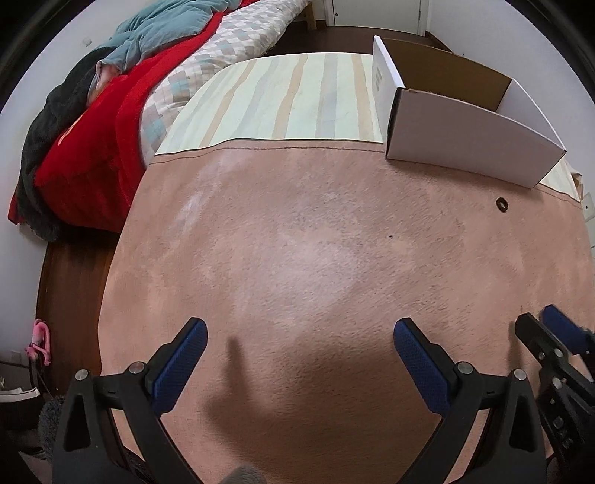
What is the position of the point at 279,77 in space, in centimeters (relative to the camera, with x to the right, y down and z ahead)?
(-2.6, -22.1, 22.7)

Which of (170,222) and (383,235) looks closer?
(383,235)

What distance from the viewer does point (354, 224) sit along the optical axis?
15.0 centimetres

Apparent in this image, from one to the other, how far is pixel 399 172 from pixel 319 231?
81 millimetres

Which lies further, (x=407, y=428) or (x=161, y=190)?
(x=161, y=190)

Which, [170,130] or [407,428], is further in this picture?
[170,130]

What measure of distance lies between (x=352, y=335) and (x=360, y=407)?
0.156ft

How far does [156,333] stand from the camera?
14.2 centimetres

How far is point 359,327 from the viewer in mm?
128

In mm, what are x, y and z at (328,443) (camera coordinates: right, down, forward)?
(18, 119, 104)

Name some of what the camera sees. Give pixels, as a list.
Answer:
- rumpled bed [112,112]

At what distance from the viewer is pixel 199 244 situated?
16.1cm

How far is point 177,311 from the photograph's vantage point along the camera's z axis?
5.73 inches

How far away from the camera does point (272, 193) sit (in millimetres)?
166

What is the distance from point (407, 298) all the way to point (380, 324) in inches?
0.94

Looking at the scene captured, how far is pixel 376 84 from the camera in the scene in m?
0.17

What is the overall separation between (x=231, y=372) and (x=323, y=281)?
0.08 metres

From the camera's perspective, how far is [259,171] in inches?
6.90
